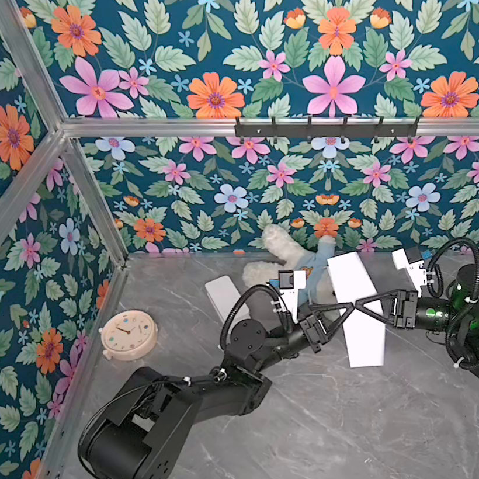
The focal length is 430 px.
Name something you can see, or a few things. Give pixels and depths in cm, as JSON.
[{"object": "black hook rail", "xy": [274, 130], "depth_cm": 93.5}, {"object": "beige round clock", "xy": [127, 335], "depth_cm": 102.3}]
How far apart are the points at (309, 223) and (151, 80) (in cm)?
50.8
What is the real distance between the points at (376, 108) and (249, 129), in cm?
28.0
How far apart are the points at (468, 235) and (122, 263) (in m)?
0.995
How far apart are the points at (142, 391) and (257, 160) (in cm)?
69.0
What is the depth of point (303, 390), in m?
0.969
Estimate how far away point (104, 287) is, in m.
1.197
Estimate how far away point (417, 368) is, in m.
1.003
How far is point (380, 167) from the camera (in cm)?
105.2
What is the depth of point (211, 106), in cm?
92.7
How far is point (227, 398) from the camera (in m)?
0.624
